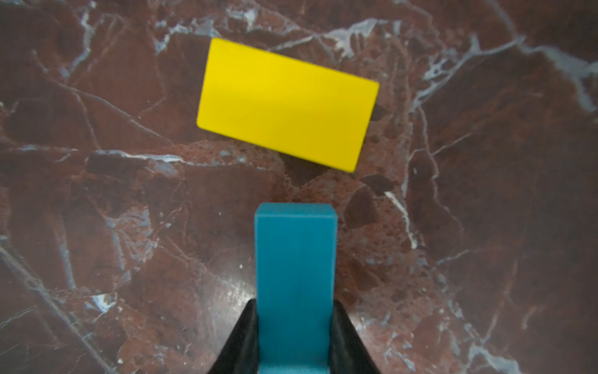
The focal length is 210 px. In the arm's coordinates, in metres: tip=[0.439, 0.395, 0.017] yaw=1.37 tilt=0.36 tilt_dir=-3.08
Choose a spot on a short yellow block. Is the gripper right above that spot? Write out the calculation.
Short yellow block: pixel (287, 103)
Where the gripper would land: (294, 306)
Gap right in the image ~ -0.002 m
Gap up in the image ~ 0.079 m
Image right, in the arm's axes = (cos(yaw), sin(yaw)) = (cos(1.37), sin(1.37)) = (0.199, 0.980)
Image up, in the arm's axes = (-sin(yaw), cos(yaw)) = (-0.980, 0.199)
Move = gap right * image right + gap up * image up = -0.002 * (0.199, 0.980) + 0.079 * (-0.980, 0.199) = (-0.078, 0.014) m
Target = tip + move = (0.439, 0.395) + (-0.078, 0.014) = (0.361, 0.409) m
Distance to move = sqrt((-0.078)**2 + 0.014**2) = 0.079 m
Lined up (within 0.02 m)? 0.079 >= 0.02, so no
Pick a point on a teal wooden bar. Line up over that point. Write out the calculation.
Teal wooden bar: pixel (294, 259)
Where the gripper would land: (294, 306)
Gap right in the image ~ 0.001 m
Gap up in the image ~ 0.028 m
Image right, in the arm's axes = (cos(yaw), sin(yaw)) = (cos(1.37), sin(1.37)) = (0.199, 0.980)
Image up, in the arm's axes = (-sin(yaw), cos(yaw)) = (-0.980, 0.199)
Move = gap right * image right + gap up * image up = 0.001 * (0.199, 0.980) + 0.028 * (-0.980, 0.199) = (-0.027, 0.007) m
Target = tip + move = (0.439, 0.395) + (-0.027, 0.007) = (0.412, 0.402) m
Distance to move = sqrt((-0.027)**2 + 0.007**2) = 0.028 m
Lined up before moving (within 0.02 m)? 0.028 >= 0.02, so no
